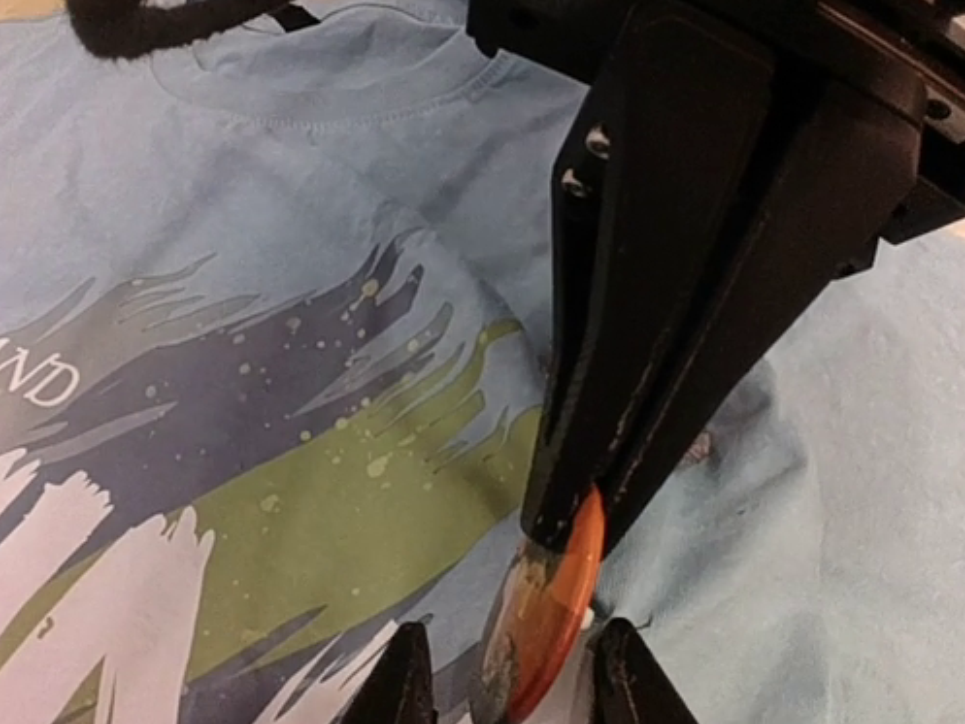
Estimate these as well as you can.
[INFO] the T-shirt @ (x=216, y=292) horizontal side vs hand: Left
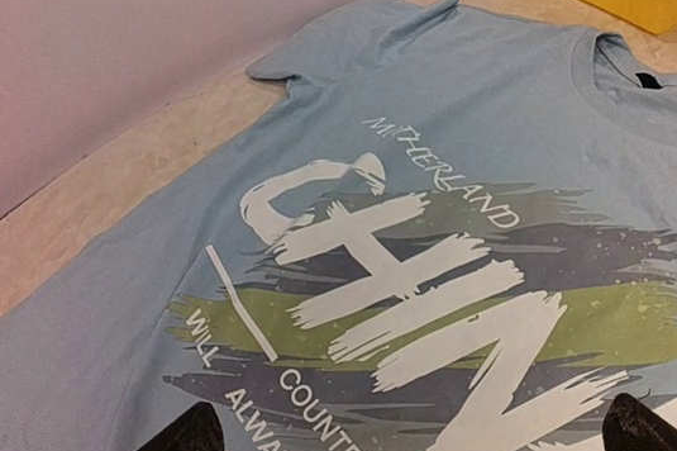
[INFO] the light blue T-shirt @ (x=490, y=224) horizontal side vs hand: Right
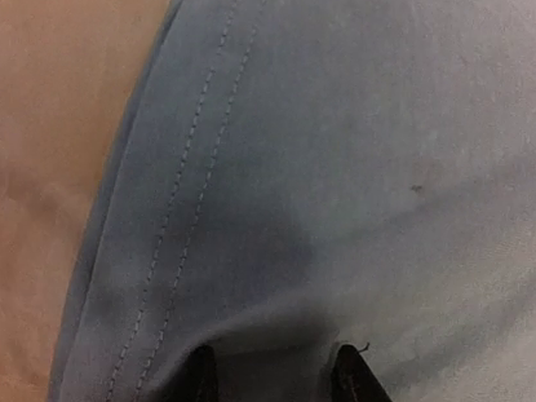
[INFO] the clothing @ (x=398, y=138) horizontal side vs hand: Right
